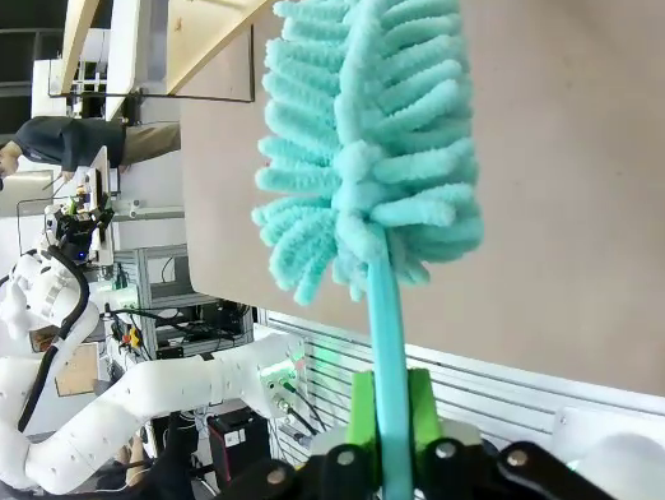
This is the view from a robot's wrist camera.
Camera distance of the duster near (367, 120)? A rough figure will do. around 14 centimetres
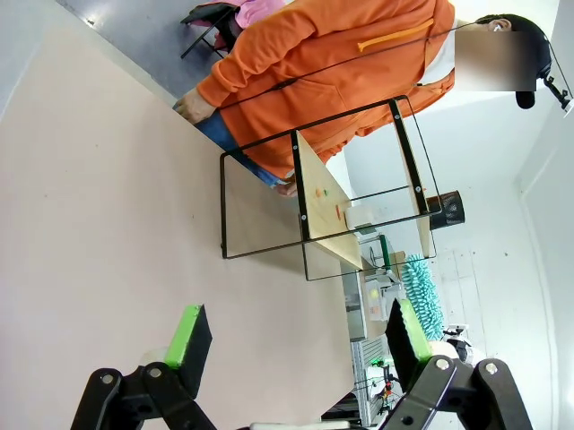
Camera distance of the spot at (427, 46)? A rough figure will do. around 55 centimetres
